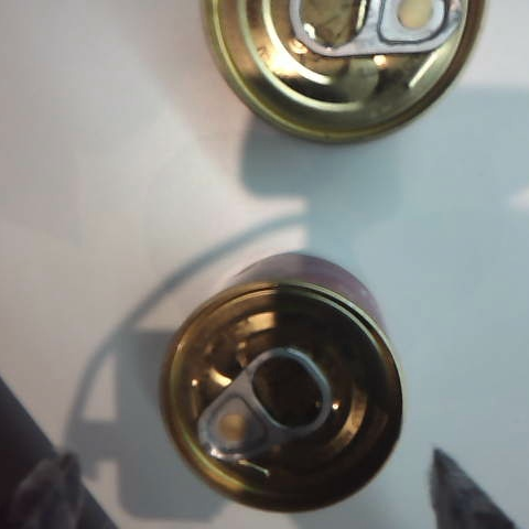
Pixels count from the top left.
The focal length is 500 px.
Q1. Are my finger tips less than 22 cm off from the white platform?
A1. Yes.

Q2. Are the gripper fingertips closer than 3 cm to the can located at column 281, row 396?
A2. Yes.

